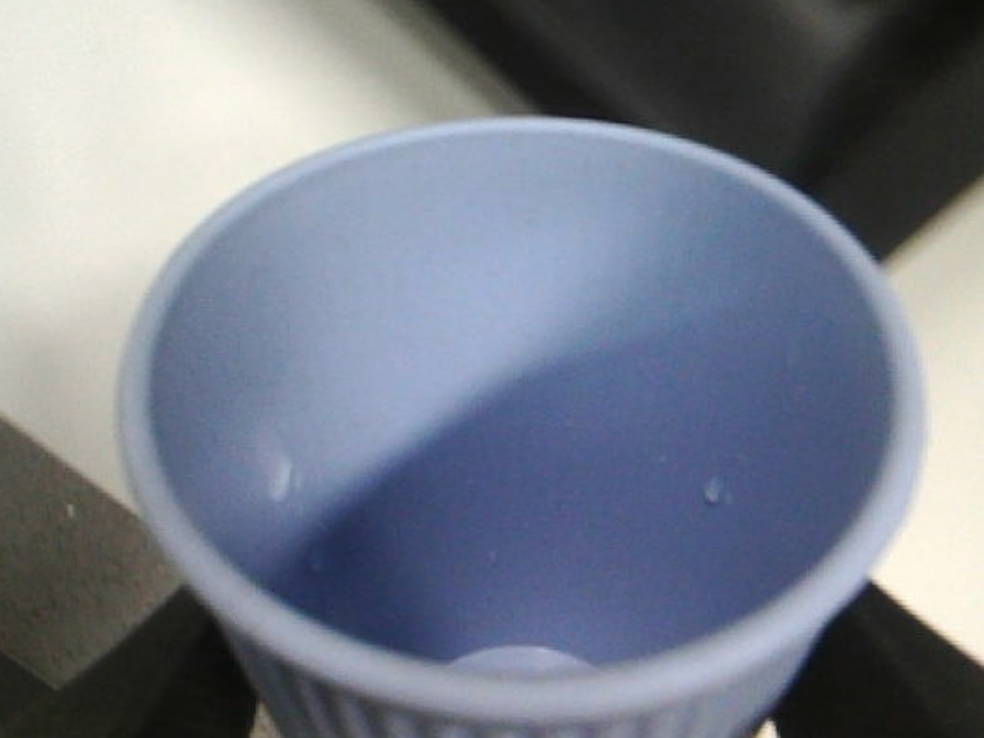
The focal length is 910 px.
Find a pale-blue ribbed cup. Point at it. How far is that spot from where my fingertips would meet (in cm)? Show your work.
Where the fingertips would meet: pixel (526, 613), depth ~ 11.7 cm
Pale-blue ribbed cup: pixel (523, 417), depth ~ 15.3 cm
Forward = object depth - fingertip depth = 15.3 - 11.7 = 3.6 cm
Right of the fingertips ~ 0.0 cm
Down from the fingertips ~ -2.3 cm
Total distance = sqrt(forward**2 + right**2 + down**2) = sqrt(3.6**2 + 0.0**2 + (-2.3)**2) = 4.3 cm
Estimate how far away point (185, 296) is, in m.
0.104
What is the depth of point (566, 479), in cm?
16.0
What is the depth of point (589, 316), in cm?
14.0
